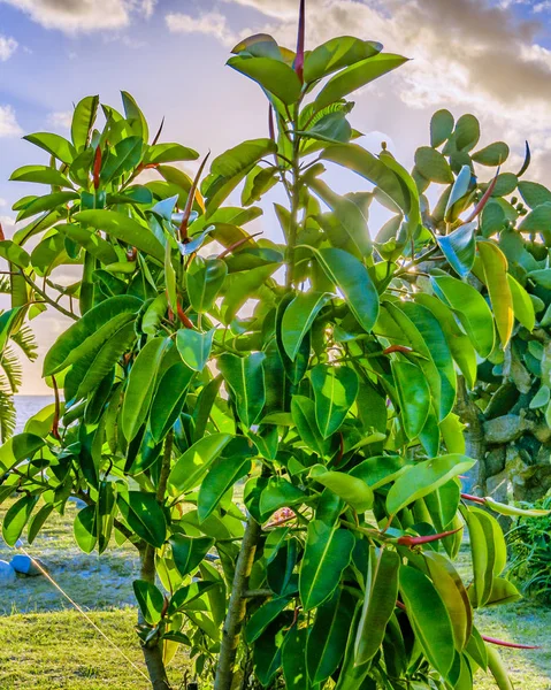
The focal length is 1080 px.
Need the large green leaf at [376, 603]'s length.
It's 0.2 m long.
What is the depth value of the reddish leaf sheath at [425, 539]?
It's roughly 2.1 m from the lens.
